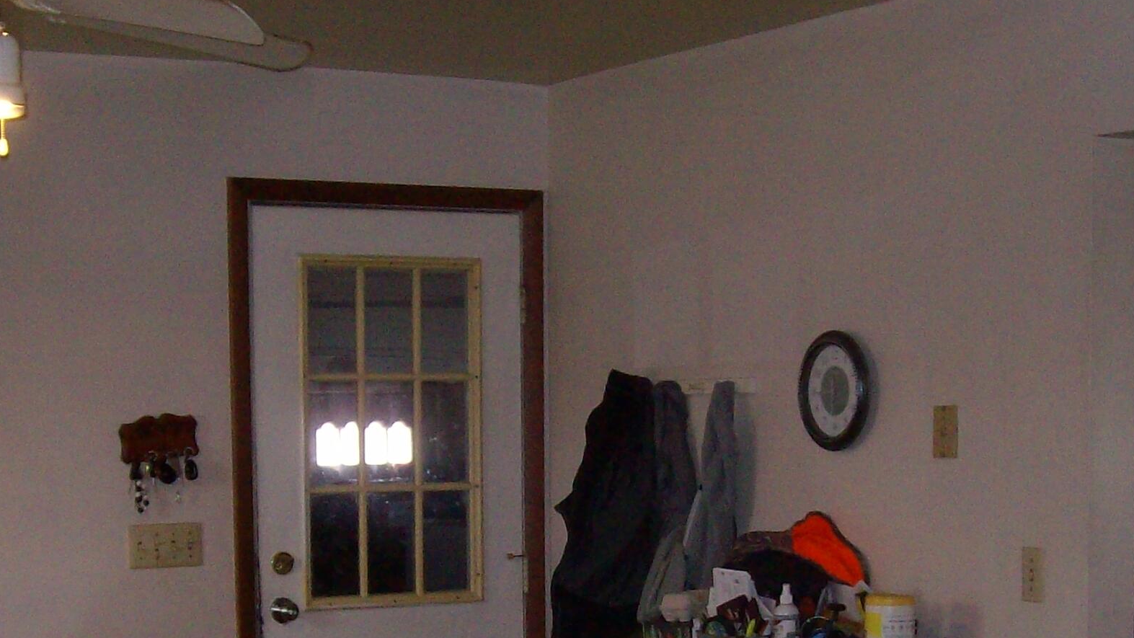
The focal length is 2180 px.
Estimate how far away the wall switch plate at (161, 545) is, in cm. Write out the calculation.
Endpoints: (127, 547), (203, 544)
Real size ~ 19.7 cm
Size in pixels = sqrt((203 - 127)**2 + (547 - 544)**2) = 76 px
Depth = focal length * real size / size in pixels = 2180 * 19.7 / 76 = 565.1 cm
